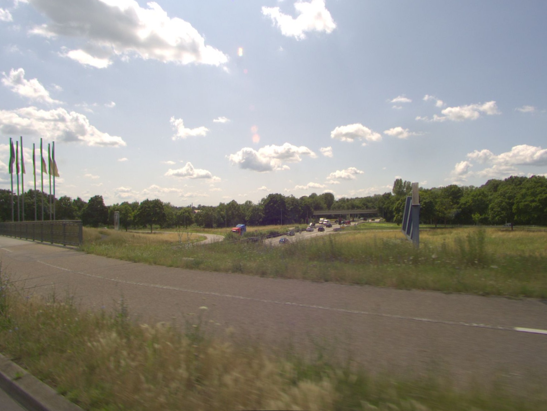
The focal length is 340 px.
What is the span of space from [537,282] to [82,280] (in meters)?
9.04

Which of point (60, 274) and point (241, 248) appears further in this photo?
point (241, 248)

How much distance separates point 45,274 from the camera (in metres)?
8.00

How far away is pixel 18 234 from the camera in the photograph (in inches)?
908

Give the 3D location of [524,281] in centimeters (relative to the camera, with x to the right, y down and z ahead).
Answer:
(477, 138, 640)

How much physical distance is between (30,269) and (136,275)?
349 centimetres

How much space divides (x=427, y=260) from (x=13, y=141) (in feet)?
309

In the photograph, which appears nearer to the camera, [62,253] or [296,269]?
[296,269]

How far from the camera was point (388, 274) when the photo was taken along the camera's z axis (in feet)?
21.3

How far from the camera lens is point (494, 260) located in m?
8.19

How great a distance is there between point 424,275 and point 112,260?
8.28 m

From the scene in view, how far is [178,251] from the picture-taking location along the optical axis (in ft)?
36.3

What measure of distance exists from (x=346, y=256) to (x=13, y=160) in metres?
91.9

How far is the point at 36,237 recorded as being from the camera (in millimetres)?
18582

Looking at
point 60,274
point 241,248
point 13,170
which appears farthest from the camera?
point 13,170

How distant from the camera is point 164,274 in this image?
7586 mm

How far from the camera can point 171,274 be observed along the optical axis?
7587 millimetres

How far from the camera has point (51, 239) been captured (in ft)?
52.7

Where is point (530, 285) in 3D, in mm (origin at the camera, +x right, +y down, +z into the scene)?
(4579, 1357, 5994)

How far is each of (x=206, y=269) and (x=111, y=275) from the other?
2107 millimetres

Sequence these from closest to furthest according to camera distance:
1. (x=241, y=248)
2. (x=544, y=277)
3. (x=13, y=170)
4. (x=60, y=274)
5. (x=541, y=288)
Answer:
(x=541, y=288), (x=544, y=277), (x=60, y=274), (x=241, y=248), (x=13, y=170)

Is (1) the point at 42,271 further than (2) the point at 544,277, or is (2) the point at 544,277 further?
(1) the point at 42,271

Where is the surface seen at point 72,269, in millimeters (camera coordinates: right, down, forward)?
(-5138, 1566, 8487)
